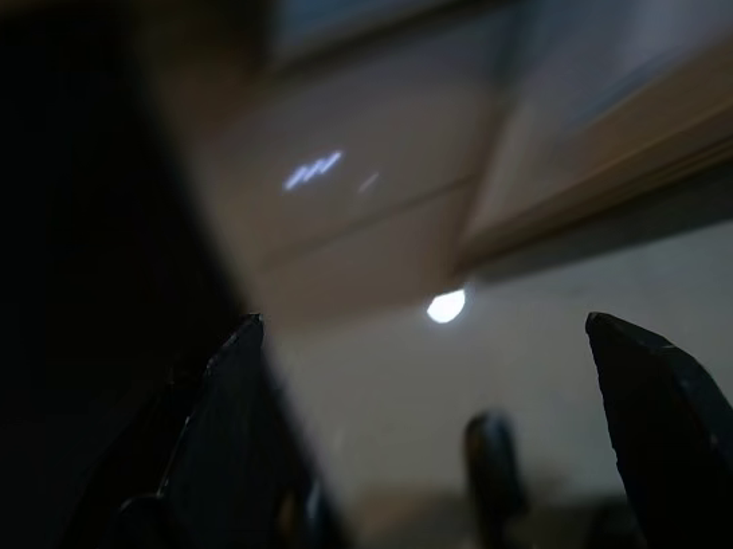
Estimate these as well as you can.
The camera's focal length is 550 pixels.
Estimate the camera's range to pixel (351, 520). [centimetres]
66.1 cm.
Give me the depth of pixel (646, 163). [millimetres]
343 mm.
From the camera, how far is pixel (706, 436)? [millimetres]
70 mm.
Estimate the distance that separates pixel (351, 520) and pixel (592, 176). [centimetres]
49.5 cm.
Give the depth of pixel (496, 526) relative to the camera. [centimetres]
67.1 cm.
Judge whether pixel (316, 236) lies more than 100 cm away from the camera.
No.
